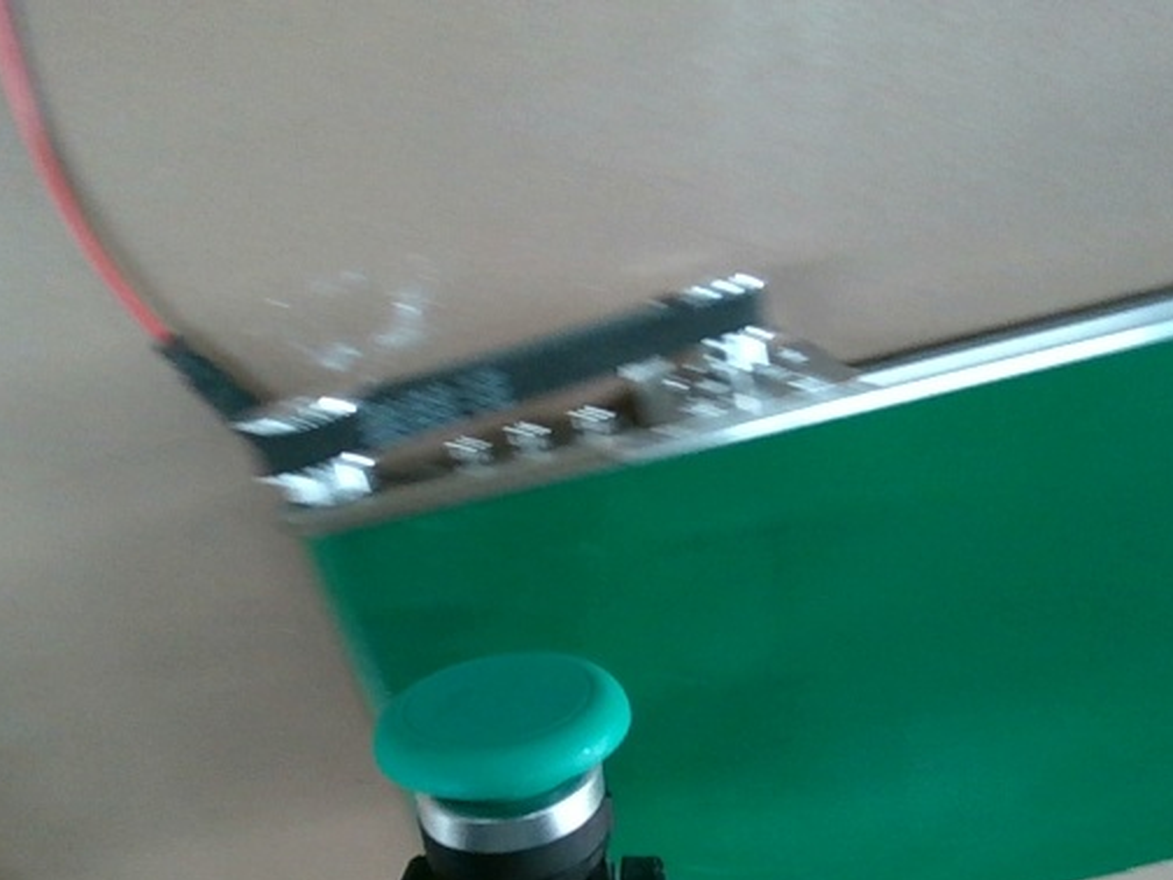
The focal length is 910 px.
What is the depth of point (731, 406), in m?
0.211
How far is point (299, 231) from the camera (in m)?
0.242
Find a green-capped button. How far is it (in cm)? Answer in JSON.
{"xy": [496, 727], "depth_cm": 13.0}
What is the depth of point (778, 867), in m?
0.242
